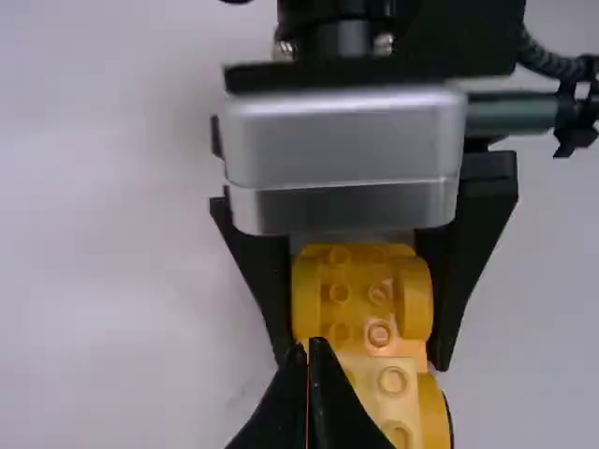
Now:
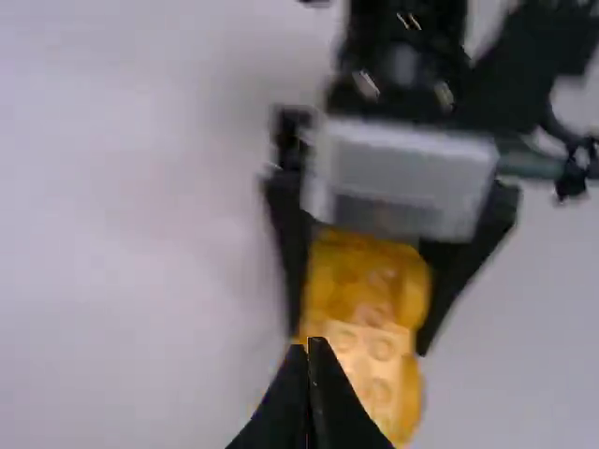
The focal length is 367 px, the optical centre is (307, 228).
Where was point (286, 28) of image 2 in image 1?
[222, 38]
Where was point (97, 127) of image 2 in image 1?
[25, 177]
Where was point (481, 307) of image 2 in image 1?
[484, 304]
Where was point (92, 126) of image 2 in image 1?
[18, 177]
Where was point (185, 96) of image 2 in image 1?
[120, 127]
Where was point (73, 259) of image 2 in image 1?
[4, 332]
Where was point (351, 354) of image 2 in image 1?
hidden
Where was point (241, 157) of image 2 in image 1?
[188, 182]
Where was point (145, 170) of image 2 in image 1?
[81, 215]
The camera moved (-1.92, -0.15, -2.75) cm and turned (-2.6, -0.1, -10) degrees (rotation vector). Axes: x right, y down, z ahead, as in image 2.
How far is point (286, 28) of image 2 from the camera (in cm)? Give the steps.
In image 1: (222, 38)
Lens distortion: small
Corrected for the turn = (222, 38) rotated by (2.6, 0.1, 10) degrees = (257, 4)
Disparity in x = 257 − 286 = -29 px
Pixels from centre = 257 − 307 = -50 px
Depth = (focal length × move right − pixels from centre × move ahead) ÷ disparity = (367 × (-1.92) − (-50) × (-2.75)) ÷ (-29) = (-704.64 − 137.5) ÷ (-29) = -842.14 ÷ (-29) = 29.0 cm
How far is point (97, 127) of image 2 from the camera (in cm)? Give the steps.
In image 1: (25, 177)
Lens distortion: small
Corrected for the turn = (25, 177) rotated by (2.6, 0.1, 10) degrees = (38, 111)
Disparity in x = 38 − 97 = -59 px
Pixels from centre = 38 − 307 = -269 px
Depth = (focal length × move right − pixels from centre × move ahead) ÷ disparity = (367 × (-1.92) − (-269) × (-2.75)) ÷ (-59) = (-704.64 − 739.75) ÷ (-59) = -1444.39 ÷ (-59) = 24.5 cm
